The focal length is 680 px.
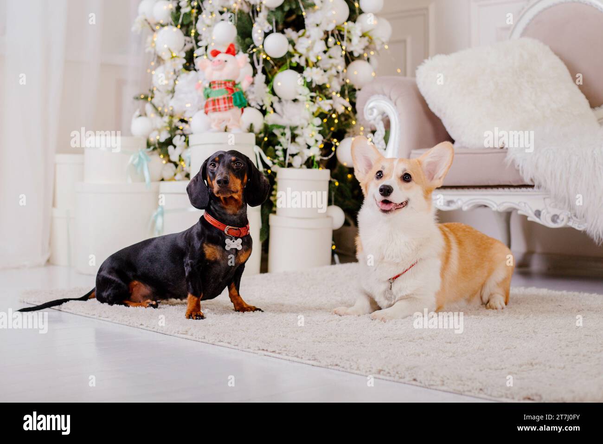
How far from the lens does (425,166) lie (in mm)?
2277

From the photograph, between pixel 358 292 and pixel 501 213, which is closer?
pixel 358 292

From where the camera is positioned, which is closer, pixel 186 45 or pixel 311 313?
pixel 311 313

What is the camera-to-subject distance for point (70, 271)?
357 cm

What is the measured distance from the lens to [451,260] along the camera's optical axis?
2.28 m

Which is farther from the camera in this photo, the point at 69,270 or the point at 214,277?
the point at 69,270

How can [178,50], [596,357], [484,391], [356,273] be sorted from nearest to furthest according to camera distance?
[484,391]
[596,357]
[356,273]
[178,50]

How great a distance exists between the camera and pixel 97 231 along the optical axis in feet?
11.3

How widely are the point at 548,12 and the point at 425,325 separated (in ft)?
8.32

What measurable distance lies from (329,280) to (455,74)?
125 cm

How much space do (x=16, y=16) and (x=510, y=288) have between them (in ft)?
9.35

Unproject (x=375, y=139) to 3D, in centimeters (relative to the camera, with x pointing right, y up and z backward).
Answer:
(38, 42, -350)

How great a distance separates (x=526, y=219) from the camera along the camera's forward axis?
14.5 ft

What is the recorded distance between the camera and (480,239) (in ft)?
8.12

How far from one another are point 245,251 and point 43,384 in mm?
890

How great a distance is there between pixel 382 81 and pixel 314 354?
206 cm

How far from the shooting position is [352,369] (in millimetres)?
1587

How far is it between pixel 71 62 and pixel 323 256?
1830mm

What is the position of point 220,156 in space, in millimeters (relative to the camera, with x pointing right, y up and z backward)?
(-260, 209, -2174)

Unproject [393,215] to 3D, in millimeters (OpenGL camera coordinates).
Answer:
(296, 20, -2205)

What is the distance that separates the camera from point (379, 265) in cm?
222

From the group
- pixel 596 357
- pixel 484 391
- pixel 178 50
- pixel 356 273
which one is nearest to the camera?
pixel 484 391

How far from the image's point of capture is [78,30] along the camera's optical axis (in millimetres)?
3926
